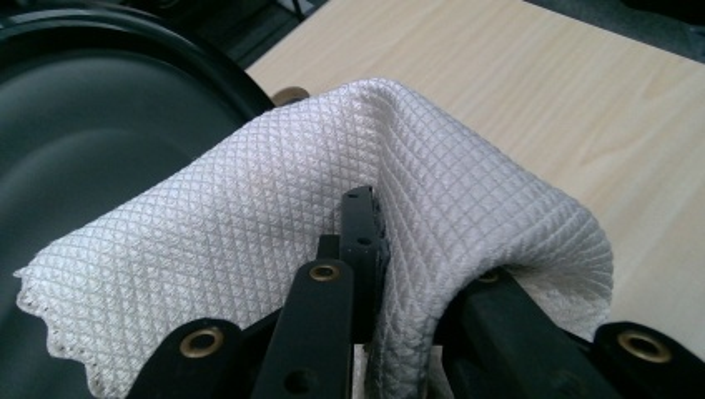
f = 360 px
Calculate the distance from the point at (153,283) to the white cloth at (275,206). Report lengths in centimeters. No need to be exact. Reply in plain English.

Between the point at (153,283) and the white cloth at (275,206), the distance is 4cm.

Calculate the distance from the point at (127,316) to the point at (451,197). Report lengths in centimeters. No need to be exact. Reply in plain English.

Between the point at (127,316) and the point at (451,197), the distance is 10cm.

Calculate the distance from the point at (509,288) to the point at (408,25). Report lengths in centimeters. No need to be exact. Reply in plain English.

Between the point at (509,288) and the point at (408,25), the distance is 39cm.

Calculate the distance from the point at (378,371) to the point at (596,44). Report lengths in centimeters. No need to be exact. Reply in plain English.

Between the point at (378,371) and the point at (596,44), the distance is 39cm.

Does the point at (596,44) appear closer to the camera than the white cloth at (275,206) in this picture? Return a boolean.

False

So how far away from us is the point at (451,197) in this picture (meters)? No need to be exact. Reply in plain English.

The point at (451,197) lies at roughly 0.08m from the camera.

